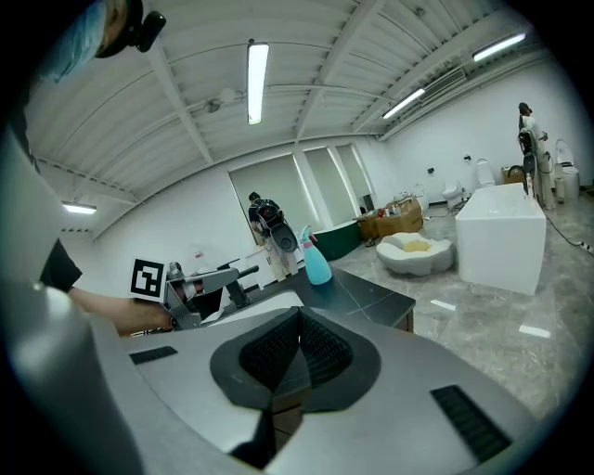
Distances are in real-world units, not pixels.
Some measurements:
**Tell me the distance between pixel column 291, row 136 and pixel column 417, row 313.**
3.65 m

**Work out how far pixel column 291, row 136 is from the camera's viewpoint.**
2.77 m

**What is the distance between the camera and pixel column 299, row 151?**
3.07 m

